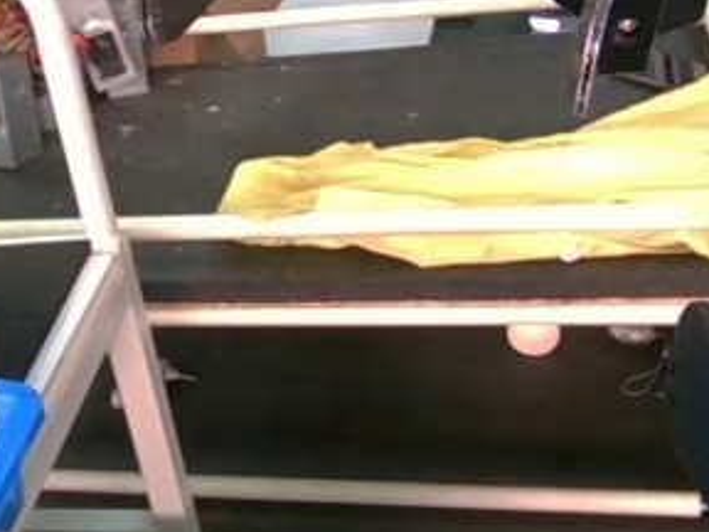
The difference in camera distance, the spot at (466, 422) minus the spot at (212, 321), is 0.36 metres.
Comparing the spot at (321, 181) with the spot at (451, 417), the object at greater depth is the spot at (451, 417).
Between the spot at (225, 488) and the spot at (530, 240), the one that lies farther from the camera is the spot at (225, 488).
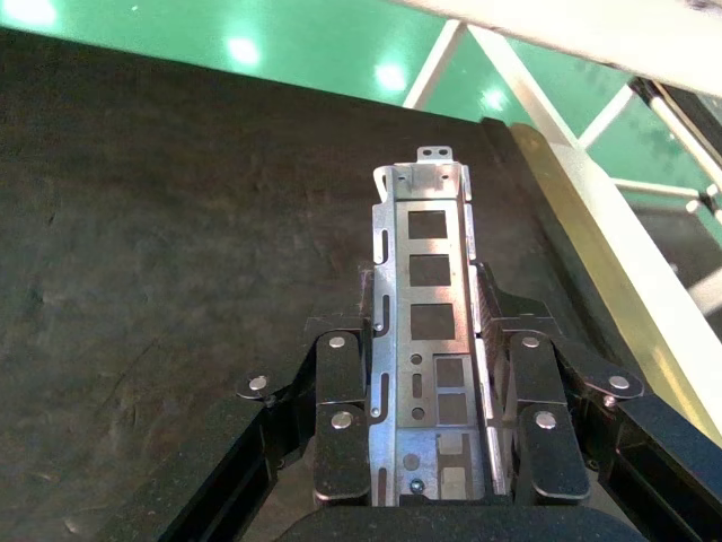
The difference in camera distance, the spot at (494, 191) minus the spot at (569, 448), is 0.29 metres.
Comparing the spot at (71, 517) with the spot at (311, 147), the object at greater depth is the spot at (311, 147).
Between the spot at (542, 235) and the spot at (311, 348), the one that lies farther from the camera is the spot at (542, 235).
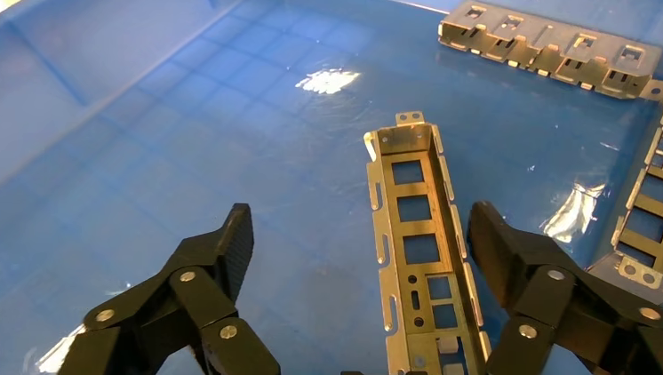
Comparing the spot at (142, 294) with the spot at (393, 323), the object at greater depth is the spot at (393, 323).
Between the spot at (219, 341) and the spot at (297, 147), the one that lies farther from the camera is the spot at (297, 147).
